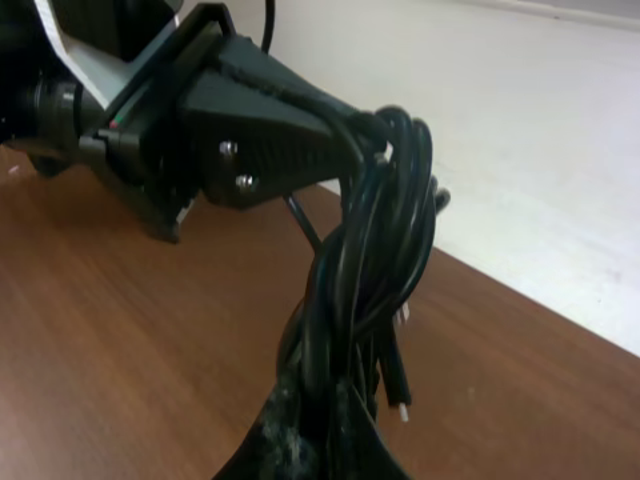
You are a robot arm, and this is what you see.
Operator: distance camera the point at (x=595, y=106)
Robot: Approximately 18 in
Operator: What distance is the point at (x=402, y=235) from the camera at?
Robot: Approximately 5 in
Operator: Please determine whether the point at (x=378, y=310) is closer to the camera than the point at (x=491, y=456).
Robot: Yes
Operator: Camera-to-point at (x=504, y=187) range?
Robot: Approximately 23 in
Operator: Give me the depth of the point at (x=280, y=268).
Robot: Approximately 27 in
